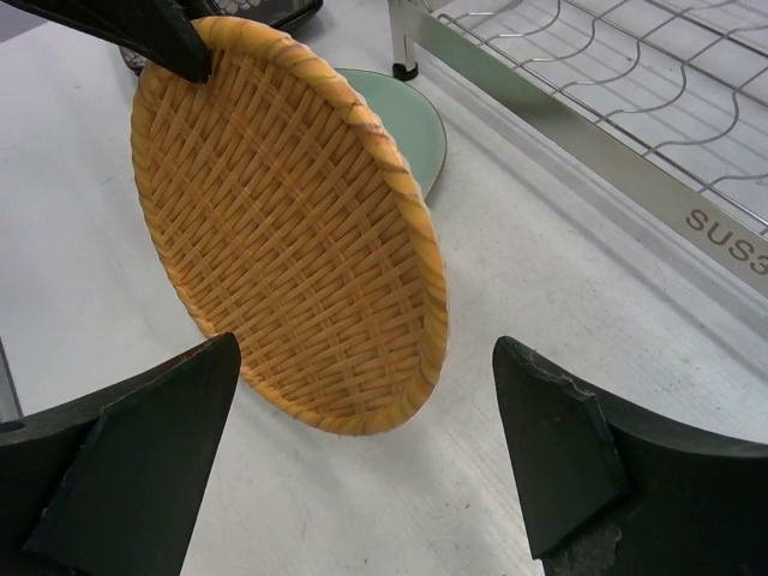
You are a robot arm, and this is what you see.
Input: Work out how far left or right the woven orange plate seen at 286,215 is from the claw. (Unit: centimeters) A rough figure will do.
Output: left 3
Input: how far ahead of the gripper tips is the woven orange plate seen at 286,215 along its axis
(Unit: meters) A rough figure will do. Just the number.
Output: 0.06
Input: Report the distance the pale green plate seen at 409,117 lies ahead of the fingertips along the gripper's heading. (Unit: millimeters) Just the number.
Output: 260
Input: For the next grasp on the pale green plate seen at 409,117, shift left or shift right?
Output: right
